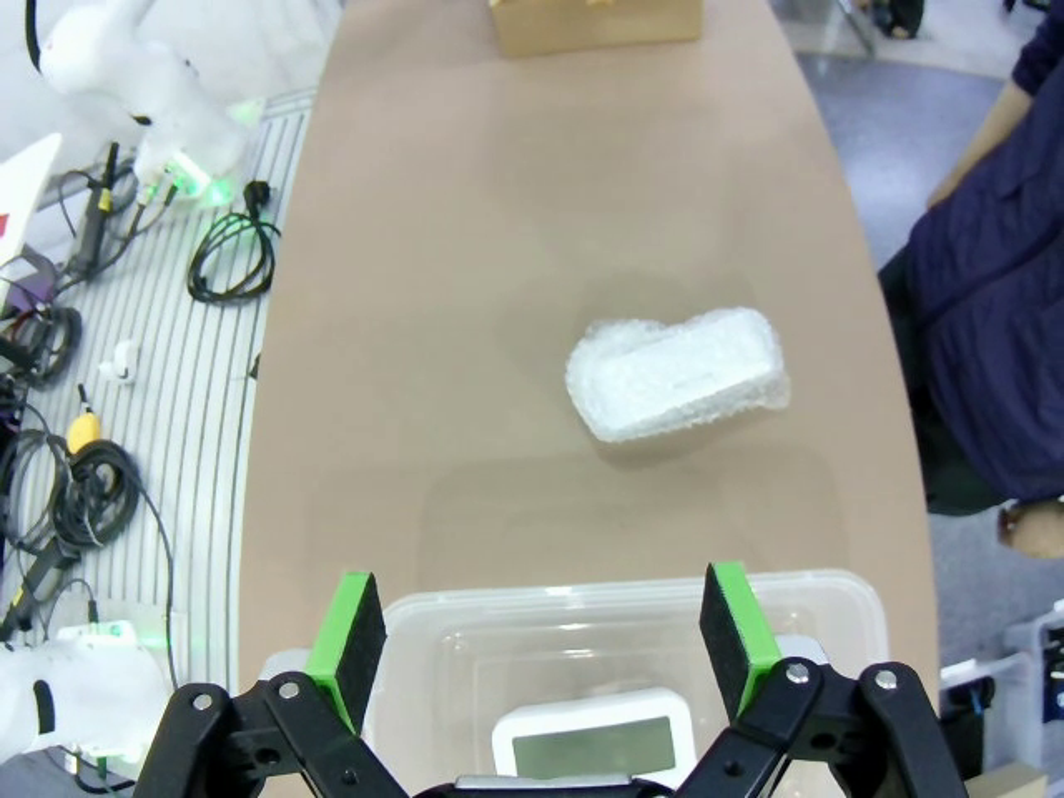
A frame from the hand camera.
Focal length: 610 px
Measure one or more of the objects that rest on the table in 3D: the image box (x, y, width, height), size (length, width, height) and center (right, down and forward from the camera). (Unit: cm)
1. bubble wrapped package: [567, 308, 223, 134], [17.5, 8.7, 8.5], [11.7, -1.0, 44.7] cm

